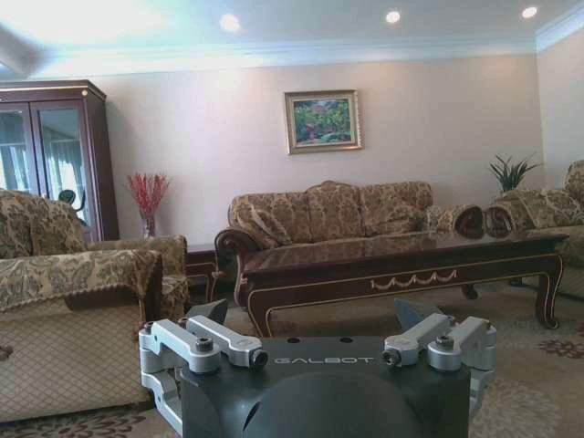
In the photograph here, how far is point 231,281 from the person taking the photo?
11.871 ft

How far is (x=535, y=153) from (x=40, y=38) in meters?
5.180

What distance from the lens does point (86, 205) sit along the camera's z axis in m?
3.166

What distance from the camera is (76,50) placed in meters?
3.457

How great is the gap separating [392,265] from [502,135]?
318.8 cm

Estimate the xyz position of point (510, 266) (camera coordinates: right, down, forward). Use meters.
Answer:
(1.123, 0.222, 1.844)

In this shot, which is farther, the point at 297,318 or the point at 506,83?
the point at 506,83

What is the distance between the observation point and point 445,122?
3952 mm

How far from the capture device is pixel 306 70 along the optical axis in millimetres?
3765

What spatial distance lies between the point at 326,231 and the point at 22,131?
2835 mm

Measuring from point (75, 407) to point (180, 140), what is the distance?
2.743m

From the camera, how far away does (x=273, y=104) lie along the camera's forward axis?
3731 millimetres

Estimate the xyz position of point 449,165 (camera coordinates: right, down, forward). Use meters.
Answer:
(1.729, -0.647, 3.964)

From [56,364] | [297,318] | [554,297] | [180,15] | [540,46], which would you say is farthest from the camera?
[540,46]

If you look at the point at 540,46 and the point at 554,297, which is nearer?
the point at 554,297

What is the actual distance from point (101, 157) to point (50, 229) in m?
1.785

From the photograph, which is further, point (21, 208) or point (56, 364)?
point (21, 208)

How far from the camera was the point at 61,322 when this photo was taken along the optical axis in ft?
4.539

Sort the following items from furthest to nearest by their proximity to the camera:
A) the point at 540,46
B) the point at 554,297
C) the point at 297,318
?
the point at 540,46 > the point at 297,318 > the point at 554,297

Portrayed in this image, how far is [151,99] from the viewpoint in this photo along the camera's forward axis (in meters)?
3.585

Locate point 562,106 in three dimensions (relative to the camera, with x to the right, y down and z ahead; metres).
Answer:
(2.875, -1.258, 3.800)

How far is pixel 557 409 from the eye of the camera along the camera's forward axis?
1218mm

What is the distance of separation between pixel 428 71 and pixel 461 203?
59.13 inches
